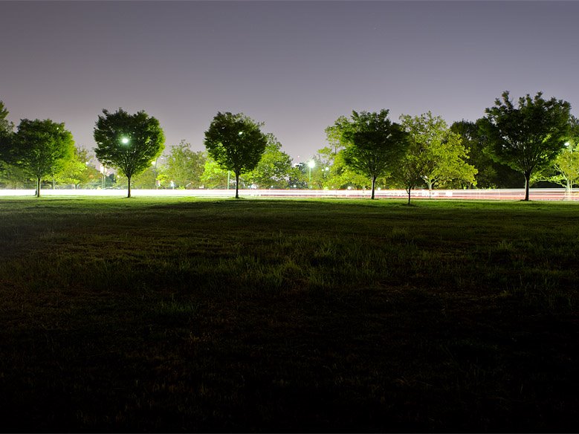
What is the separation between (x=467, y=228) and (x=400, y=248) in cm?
572

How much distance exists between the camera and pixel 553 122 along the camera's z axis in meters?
33.9

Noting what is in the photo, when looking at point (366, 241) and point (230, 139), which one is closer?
point (366, 241)

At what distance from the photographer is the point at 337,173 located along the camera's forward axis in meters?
58.5

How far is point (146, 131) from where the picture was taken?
4230 cm

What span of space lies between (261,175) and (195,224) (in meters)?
53.4

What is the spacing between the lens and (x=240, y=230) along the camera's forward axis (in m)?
13.3

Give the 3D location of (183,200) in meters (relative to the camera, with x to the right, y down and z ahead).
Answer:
(-11.19, -1.76, 39.48)

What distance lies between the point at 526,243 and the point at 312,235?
583cm

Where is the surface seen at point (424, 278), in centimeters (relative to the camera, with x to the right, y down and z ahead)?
(243, 111, 691)

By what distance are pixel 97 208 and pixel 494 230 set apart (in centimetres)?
2255

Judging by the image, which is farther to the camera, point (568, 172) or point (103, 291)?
point (568, 172)

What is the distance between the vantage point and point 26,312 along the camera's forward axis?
5040mm

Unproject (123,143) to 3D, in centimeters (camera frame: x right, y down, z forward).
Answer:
(-1861, -821, 4194)

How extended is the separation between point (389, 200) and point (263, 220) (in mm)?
26870

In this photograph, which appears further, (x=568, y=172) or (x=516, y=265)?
(x=568, y=172)

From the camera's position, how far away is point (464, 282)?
6600 mm

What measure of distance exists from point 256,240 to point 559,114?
34.9 metres

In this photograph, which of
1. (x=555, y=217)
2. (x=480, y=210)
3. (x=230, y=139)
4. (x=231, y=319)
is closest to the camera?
(x=231, y=319)

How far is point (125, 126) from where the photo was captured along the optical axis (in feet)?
137

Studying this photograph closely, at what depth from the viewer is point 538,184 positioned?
233 ft

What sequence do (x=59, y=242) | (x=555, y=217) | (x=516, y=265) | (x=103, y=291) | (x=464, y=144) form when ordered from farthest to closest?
(x=464, y=144) → (x=555, y=217) → (x=59, y=242) → (x=516, y=265) → (x=103, y=291)

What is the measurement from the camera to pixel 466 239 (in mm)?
11212
